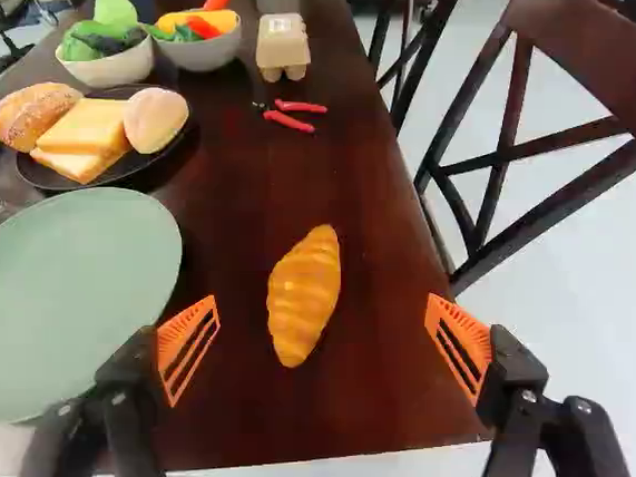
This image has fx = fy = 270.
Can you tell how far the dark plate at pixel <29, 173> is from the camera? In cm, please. 36.1 cm
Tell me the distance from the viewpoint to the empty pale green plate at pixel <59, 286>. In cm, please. 26.4 cm
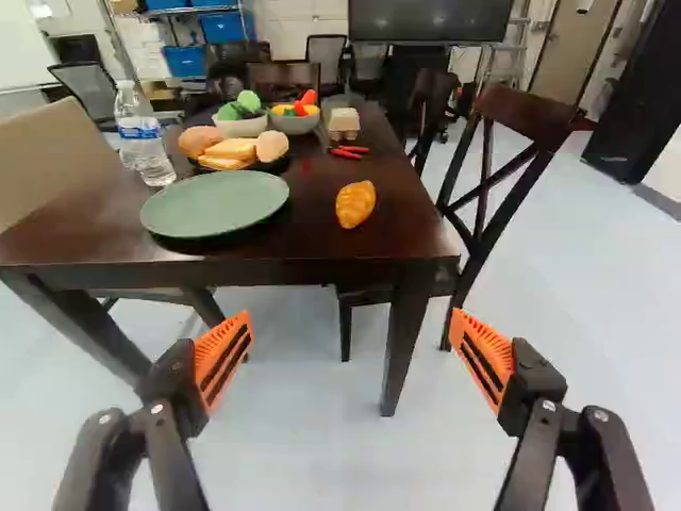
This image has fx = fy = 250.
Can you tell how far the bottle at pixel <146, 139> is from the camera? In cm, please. 46.3 cm
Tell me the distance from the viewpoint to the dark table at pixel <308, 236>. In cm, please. 39.8 cm
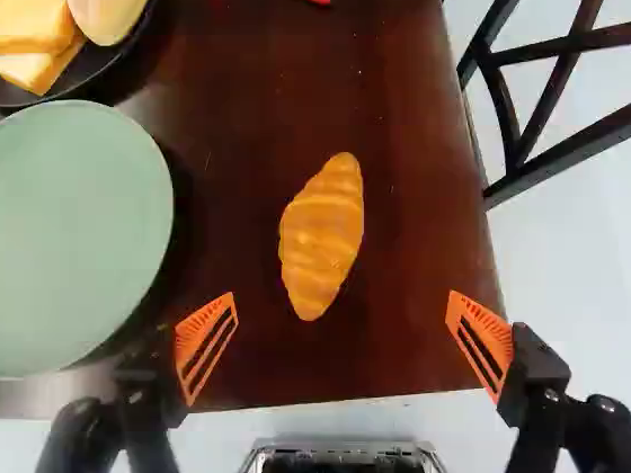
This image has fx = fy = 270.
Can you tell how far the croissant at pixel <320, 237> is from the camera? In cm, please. 19.8 cm
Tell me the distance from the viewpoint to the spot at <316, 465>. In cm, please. 77.5 cm
